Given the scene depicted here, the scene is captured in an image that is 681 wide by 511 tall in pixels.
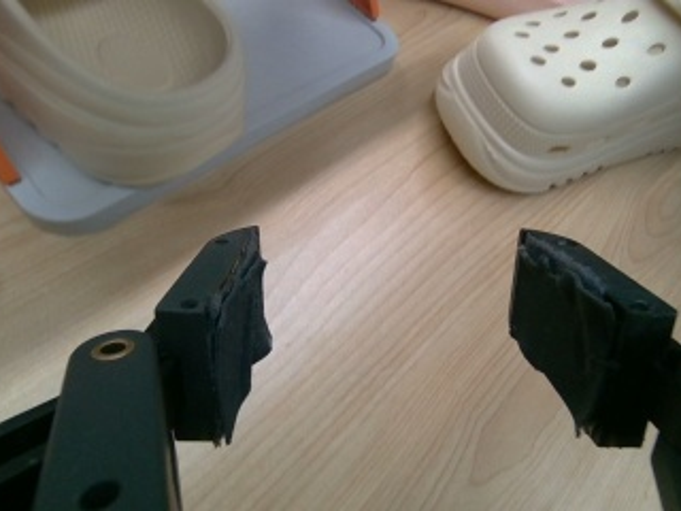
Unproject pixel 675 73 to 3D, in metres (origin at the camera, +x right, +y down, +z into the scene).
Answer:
(0.186, -0.101, 0.253)

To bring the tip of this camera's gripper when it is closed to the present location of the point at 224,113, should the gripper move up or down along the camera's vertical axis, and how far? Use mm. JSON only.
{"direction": "up", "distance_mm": 62}

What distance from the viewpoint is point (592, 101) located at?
23.8 centimetres

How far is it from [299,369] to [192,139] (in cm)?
10.6

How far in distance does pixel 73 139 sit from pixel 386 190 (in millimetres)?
151

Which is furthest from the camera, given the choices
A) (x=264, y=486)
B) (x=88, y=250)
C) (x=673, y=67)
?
(x=673, y=67)

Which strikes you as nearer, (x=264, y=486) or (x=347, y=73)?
(x=264, y=486)

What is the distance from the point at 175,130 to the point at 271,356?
10.0 cm

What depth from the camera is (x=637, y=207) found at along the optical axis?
302mm

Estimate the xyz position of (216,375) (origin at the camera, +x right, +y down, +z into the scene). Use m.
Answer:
(-0.020, 0.020, 0.075)

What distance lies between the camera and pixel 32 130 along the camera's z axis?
0.212 m

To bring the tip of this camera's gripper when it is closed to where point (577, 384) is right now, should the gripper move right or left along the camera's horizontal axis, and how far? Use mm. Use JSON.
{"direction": "right", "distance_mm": 32}

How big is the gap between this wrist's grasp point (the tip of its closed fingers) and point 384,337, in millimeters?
109

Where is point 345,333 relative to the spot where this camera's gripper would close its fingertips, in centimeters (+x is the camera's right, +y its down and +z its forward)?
(-0.8, 3.3, 9.9)

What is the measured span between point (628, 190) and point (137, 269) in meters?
0.305

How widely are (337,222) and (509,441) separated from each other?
131 millimetres

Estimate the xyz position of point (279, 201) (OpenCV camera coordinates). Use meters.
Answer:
(-0.031, -0.028, 0.237)

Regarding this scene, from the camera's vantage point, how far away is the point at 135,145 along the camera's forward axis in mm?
182

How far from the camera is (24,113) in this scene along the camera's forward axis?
0.205 metres

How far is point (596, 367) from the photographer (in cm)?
7.6

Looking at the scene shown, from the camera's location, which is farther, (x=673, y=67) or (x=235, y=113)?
(x=673, y=67)

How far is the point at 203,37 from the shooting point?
0.680ft

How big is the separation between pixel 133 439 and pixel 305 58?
26.6 centimetres

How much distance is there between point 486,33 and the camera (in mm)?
255

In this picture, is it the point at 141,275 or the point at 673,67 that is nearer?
the point at 141,275

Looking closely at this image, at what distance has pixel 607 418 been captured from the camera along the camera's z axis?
0.077 meters

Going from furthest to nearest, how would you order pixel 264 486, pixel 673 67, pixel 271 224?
1. pixel 673 67
2. pixel 271 224
3. pixel 264 486
